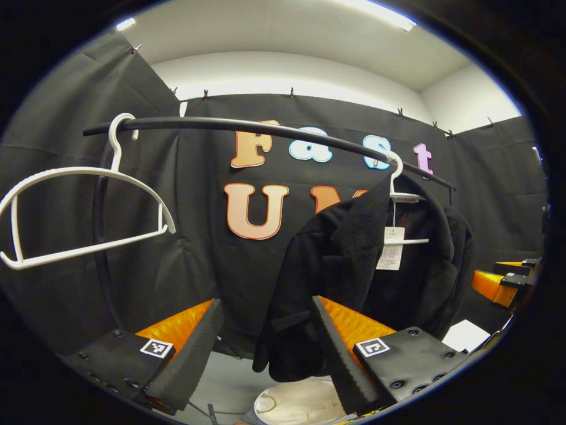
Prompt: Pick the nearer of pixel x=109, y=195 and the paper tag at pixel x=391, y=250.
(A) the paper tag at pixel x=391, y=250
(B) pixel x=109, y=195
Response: A

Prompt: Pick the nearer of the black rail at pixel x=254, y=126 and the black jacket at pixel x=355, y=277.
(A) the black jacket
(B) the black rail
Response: B

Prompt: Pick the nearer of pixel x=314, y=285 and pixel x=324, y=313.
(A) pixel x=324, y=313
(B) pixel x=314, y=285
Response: A

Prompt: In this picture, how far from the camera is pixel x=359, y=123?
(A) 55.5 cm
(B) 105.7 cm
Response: B

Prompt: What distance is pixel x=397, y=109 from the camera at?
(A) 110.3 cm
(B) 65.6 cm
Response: A

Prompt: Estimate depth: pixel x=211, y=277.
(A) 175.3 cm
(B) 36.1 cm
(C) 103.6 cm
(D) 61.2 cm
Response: C

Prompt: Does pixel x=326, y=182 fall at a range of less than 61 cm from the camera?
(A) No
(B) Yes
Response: A

